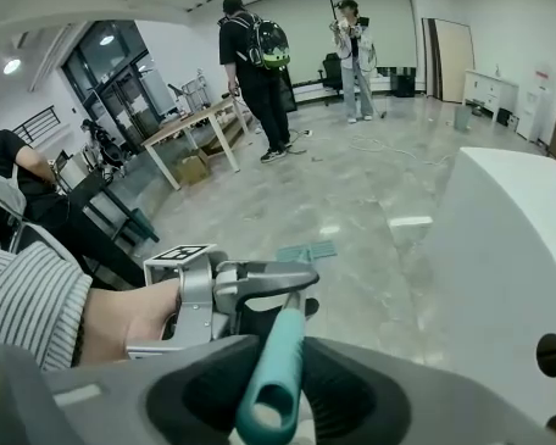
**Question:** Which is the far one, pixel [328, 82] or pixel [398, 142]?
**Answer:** pixel [328, 82]

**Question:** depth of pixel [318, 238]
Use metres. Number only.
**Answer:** 1.08

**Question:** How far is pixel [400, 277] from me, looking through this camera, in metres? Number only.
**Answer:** 0.76

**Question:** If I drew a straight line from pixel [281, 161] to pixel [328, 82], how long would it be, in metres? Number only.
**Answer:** 2.94

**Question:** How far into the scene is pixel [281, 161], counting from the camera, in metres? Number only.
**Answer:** 1.97

